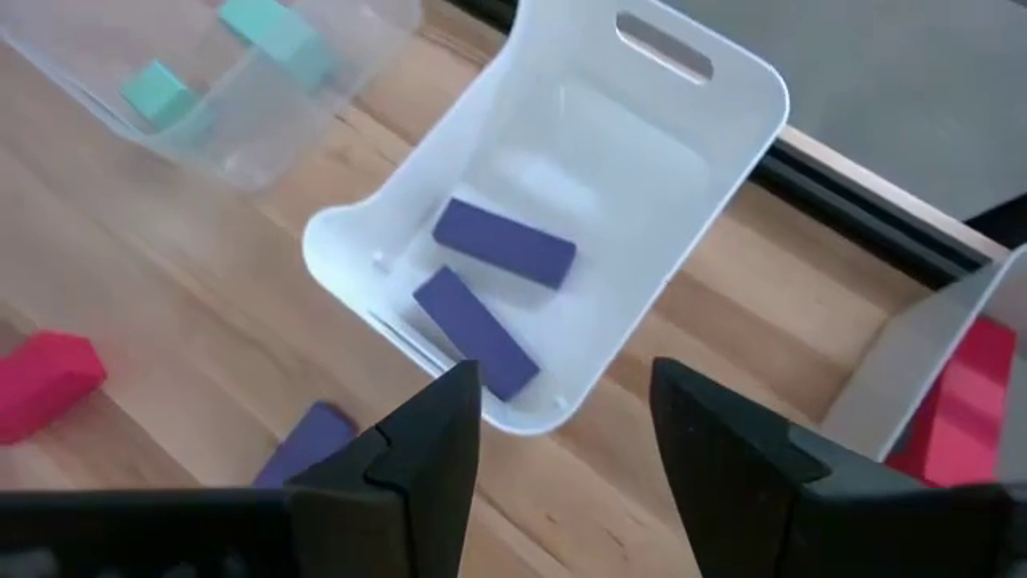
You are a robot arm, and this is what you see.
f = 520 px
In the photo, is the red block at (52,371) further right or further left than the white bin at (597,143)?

left

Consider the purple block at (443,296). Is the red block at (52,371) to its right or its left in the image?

left

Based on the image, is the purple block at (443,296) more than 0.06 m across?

no

